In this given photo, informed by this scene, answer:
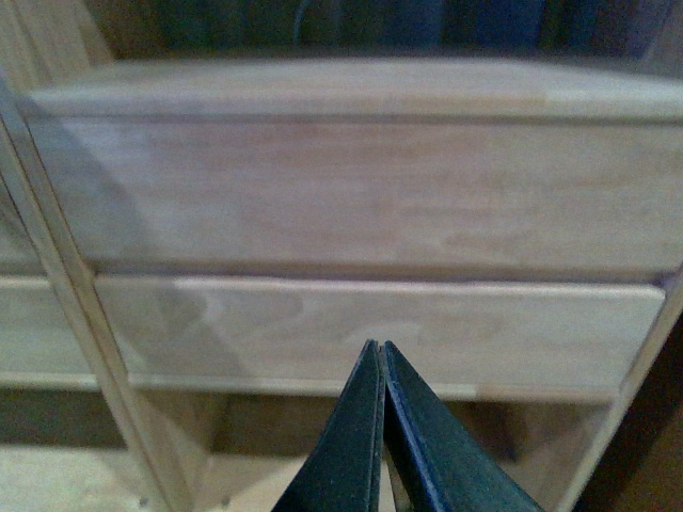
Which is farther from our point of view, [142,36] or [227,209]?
[142,36]

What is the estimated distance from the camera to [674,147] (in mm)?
322

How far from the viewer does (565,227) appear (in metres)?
0.364

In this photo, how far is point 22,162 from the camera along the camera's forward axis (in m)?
0.354

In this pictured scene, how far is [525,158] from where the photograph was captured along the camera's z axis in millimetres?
332

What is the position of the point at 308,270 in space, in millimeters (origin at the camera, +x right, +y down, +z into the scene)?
(-31, 9, 407)

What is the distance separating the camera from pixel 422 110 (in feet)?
1.033

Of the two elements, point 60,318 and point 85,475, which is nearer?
point 60,318

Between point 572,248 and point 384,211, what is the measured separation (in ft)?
0.565

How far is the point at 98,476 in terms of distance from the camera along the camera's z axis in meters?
0.809

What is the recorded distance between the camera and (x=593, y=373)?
460mm

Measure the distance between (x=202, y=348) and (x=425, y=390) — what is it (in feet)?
1.411

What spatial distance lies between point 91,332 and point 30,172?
184mm

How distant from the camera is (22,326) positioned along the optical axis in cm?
46.6

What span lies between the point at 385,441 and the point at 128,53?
0.556 meters

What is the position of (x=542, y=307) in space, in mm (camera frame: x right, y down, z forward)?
(196, 46, 413)

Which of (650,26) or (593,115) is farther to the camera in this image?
(650,26)

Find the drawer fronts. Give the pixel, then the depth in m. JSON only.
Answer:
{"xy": [362, 191], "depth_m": 0.353}
